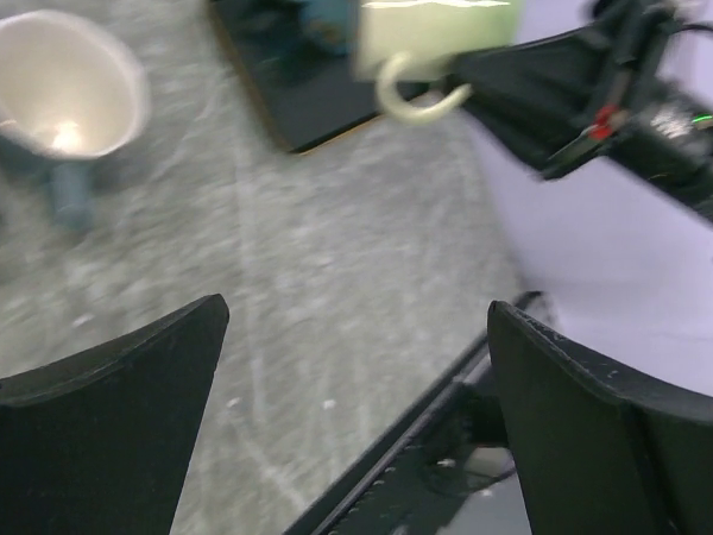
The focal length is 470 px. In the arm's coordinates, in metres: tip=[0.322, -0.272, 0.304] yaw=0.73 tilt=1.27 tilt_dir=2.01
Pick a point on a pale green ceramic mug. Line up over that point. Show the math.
Pale green ceramic mug: pixel (426, 14)
Going straight down, the gripper lands at: (108, 347)
Error right in the picture ≈ 0.062 m
Error up in the picture ≈ 0.167 m
Picture right, in the arm's axes = (cos(yaw), sin(yaw)) = (cos(0.73), sin(0.73)) = (0.745, 0.667)
Picture up, in the arm's axes = (-sin(yaw), cos(yaw)) = (-0.667, 0.745)
Move = error right · picture right + error up · picture up = 0.062 · (0.745, 0.667) + 0.167 · (-0.667, 0.745) = (-0.065, 0.166) m
New position = tip + move = (0.322, -0.272) + (-0.065, 0.166) = (0.257, -0.106) m
Length of the move = √((-0.065)² + 0.166²) = 0.178 m
Lined up already (within 0.02 m)? 0.178 ≥ 0.02, so no
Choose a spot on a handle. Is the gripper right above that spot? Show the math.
Handle: pixel (69, 177)
Going straight down, the gripper lands at: (108, 347)
Error right in the picture ≈ -0.060 m
Error up in the picture ≈ 0.087 m
Picture right, in the arm's axes = (cos(yaw), sin(yaw)) = (cos(0.73), sin(0.73)) = (0.745, 0.667)
Picture up, in the arm's axes = (-sin(yaw), cos(yaw)) = (-0.667, 0.745)
Move = error right · picture right + error up · picture up = -0.060 · (0.745, 0.667) + 0.087 · (-0.667, 0.745) = (-0.103, 0.025) m
New position = tip + move = (0.322, -0.272) + (-0.103, 0.025) = (0.219, -0.247) m
Length of the move = √((-0.103)² + 0.025²) = 0.106 m
Lined up (within 0.02 m)? 0.106 ≥ 0.02, so no
